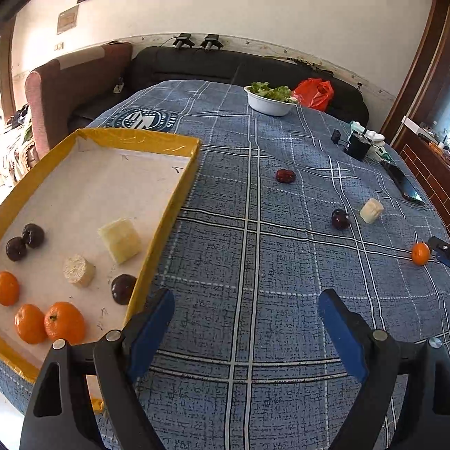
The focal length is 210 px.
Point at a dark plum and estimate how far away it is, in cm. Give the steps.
Pixel: (340, 219)
Edge pixels: (340, 208), (340, 230)
Span in the image = 230 − 208 = 22 px
Physical span ≈ 2.9 cm
Distance from the camera = focal length × physical span ÷ span in the image = 210 × 2.9 ÷ 22 = 27.7 cm
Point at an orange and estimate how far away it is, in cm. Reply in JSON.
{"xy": [420, 253], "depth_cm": 25.8}
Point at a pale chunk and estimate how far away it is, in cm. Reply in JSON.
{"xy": [371, 210], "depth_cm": 29.3}
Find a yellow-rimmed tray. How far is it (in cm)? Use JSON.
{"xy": [175, 194], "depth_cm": 19.4}
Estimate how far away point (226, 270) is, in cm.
20.3
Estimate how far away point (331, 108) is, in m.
1.271
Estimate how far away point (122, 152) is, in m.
0.275
